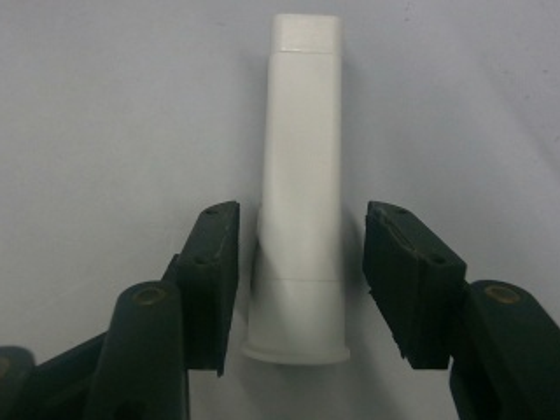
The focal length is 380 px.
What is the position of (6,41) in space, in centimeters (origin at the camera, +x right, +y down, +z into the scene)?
(-8.8, -5.4, 11.8)

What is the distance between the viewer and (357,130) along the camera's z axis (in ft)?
0.39

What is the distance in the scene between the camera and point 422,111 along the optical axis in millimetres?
120

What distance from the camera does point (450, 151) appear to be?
0.390ft

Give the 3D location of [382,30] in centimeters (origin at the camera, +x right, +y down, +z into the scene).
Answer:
(3.3, -5.8, 12.3)

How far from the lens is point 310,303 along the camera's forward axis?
8.1 centimetres

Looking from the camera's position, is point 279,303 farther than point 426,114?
No

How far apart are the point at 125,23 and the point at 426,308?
121 millimetres

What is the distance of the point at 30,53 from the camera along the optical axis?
0.388 ft

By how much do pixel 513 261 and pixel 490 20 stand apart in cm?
7.8

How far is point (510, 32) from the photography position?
0.12 metres

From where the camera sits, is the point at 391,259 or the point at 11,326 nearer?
the point at 391,259

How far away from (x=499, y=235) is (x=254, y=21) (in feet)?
0.33

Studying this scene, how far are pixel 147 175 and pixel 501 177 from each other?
108 mm

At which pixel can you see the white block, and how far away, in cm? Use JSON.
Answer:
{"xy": [303, 175], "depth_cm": 9.4}

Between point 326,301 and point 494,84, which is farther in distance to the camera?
point 494,84

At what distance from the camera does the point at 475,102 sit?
0.12m

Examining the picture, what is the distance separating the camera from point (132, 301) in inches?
2.46
